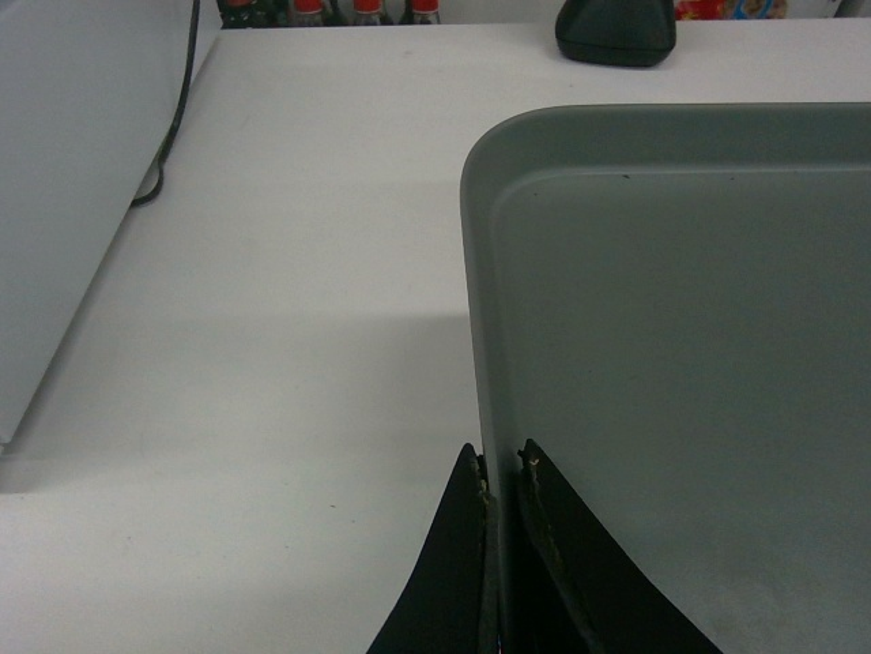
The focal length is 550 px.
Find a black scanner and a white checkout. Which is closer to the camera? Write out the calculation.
Black scanner: pixel (615, 29), depth: about 42.3 cm
White checkout: pixel (271, 271), depth: about 27.6 cm
Comparison: 27.6 < 42.3
Answer: white checkout
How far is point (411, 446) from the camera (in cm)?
20.9
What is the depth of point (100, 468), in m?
0.202
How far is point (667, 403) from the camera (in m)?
0.114
